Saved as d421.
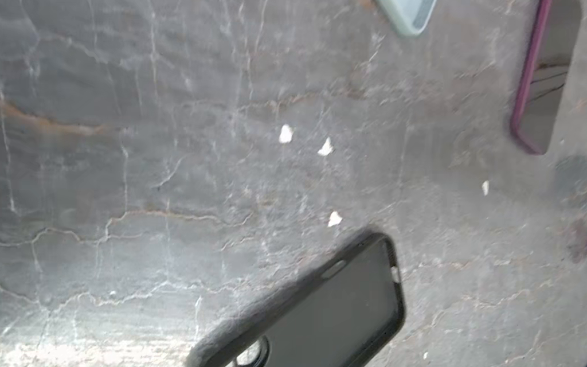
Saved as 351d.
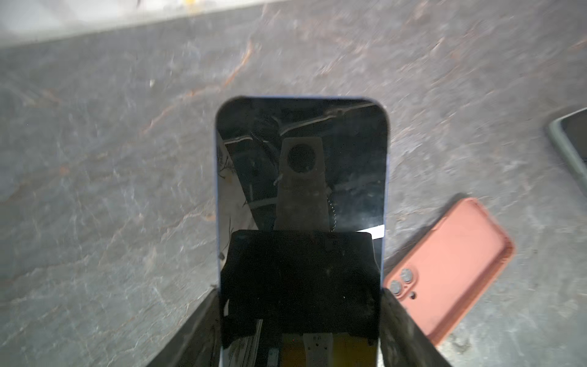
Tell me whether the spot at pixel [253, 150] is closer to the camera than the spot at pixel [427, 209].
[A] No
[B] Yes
[B]
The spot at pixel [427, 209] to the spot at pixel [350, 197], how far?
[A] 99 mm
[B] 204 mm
[B]
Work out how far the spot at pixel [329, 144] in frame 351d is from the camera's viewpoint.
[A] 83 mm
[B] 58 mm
[A]
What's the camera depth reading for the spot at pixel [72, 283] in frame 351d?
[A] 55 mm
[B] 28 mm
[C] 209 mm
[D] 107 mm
[C]
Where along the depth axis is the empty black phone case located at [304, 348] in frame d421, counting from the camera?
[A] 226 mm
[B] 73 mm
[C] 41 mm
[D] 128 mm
[A]
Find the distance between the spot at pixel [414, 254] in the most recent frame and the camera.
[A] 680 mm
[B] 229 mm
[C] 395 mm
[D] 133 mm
[B]
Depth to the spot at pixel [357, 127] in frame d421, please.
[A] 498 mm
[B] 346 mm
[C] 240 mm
[C]
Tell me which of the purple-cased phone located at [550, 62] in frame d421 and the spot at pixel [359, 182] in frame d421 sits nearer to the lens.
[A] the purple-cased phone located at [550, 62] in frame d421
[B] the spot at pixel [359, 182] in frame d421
[B]
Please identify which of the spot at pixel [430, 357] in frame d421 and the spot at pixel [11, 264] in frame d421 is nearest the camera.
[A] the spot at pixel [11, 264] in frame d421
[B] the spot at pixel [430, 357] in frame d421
[A]
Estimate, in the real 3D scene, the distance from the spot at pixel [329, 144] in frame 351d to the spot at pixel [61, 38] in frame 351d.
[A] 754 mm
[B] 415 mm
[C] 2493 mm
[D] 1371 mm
[B]
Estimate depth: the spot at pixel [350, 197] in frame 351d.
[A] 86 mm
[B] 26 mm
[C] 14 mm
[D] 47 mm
[A]
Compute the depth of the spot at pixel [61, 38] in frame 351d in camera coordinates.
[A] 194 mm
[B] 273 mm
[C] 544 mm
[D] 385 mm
[B]
